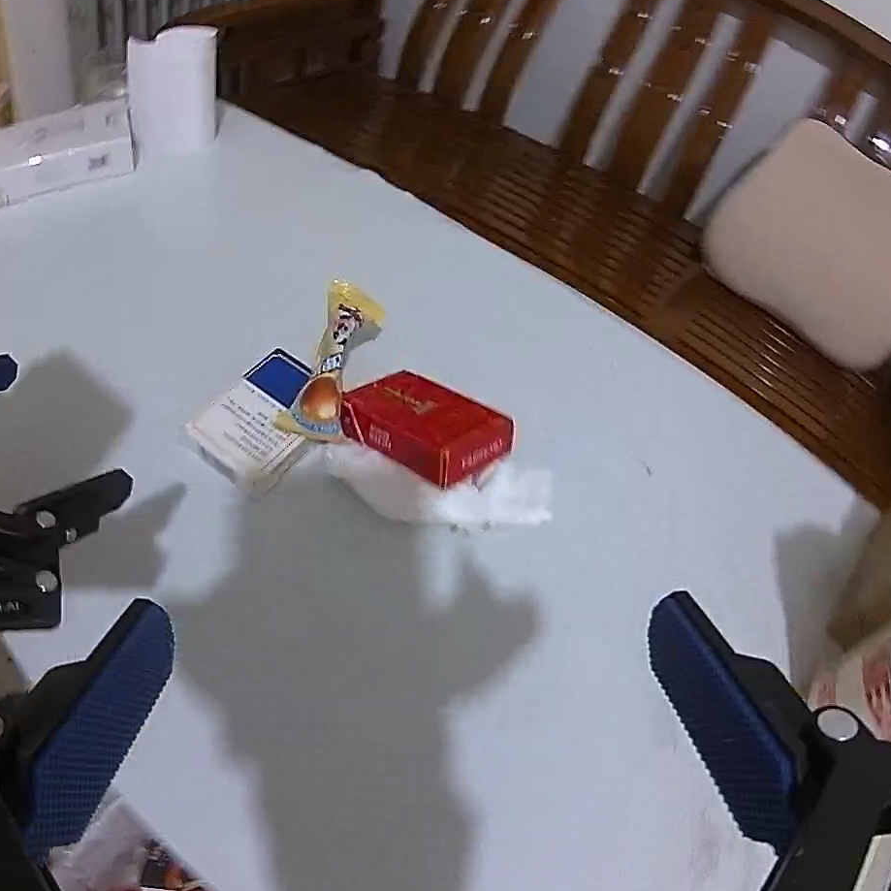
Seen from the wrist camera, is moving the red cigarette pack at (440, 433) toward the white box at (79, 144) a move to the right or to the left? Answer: left
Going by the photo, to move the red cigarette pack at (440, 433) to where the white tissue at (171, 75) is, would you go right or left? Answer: left
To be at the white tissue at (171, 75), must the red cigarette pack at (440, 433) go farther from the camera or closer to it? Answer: farther
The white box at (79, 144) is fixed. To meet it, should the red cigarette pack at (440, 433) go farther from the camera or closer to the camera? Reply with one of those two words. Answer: farther
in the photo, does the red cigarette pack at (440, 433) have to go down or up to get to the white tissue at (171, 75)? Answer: up
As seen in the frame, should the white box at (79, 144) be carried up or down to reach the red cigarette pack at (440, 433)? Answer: down
